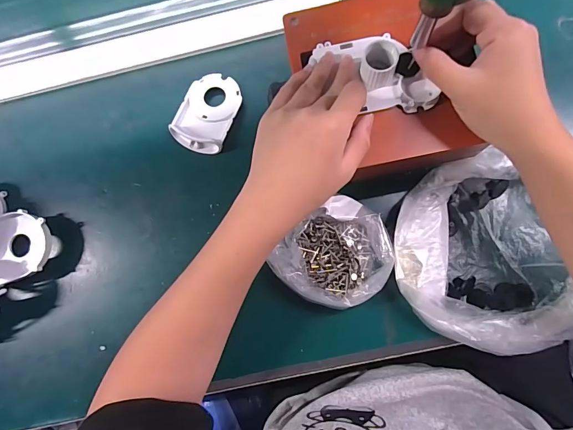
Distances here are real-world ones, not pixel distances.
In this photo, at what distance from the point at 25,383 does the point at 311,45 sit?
0.423 meters

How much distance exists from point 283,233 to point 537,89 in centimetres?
19.7

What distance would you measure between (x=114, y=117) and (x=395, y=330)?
0.367 m

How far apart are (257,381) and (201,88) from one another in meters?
0.301

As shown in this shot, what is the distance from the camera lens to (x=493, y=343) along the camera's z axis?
30.7 cm

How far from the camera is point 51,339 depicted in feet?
1.175

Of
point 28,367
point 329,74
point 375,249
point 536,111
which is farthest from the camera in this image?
point 28,367

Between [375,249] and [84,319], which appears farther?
[84,319]

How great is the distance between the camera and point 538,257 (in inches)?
12.92

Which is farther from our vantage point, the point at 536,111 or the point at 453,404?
the point at 453,404

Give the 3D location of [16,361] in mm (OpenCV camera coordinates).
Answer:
(-269, 147, 359)

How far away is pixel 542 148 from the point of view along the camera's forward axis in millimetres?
241

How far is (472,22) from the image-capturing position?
0.795ft

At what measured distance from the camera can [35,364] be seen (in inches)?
14.10

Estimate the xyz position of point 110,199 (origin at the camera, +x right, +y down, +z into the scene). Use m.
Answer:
(-0.185, -0.016, 0.380)

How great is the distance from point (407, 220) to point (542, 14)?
266mm

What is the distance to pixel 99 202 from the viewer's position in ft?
1.247

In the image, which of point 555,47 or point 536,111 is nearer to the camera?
point 536,111

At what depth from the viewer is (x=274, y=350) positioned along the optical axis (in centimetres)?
33.5

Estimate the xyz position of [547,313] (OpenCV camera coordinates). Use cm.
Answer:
(22.9, 8.6, 31.1)

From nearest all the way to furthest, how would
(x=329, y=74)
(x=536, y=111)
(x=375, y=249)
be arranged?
(x=536, y=111) < (x=329, y=74) < (x=375, y=249)

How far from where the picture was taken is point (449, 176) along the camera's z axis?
0.321 m

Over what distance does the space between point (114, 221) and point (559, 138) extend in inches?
15.56
